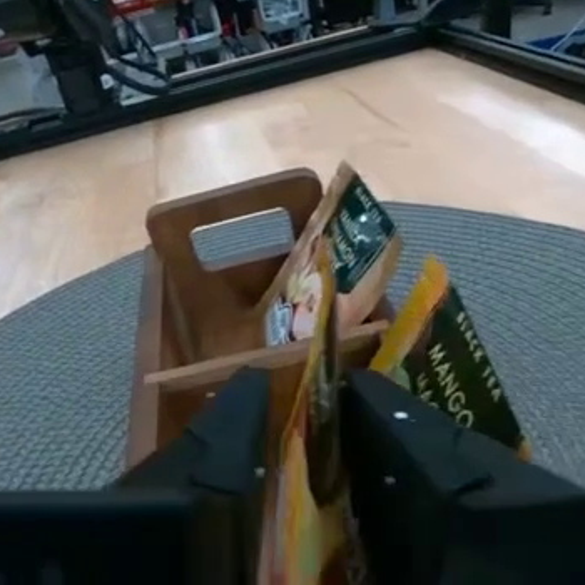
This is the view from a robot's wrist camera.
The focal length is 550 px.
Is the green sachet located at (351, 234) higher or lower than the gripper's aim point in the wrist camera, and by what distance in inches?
up 0.5 inches
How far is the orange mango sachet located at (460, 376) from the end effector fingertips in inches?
1.4 inches
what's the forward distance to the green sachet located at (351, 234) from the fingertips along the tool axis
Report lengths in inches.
2.6 inches
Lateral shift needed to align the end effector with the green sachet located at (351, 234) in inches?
right 0.8 inches
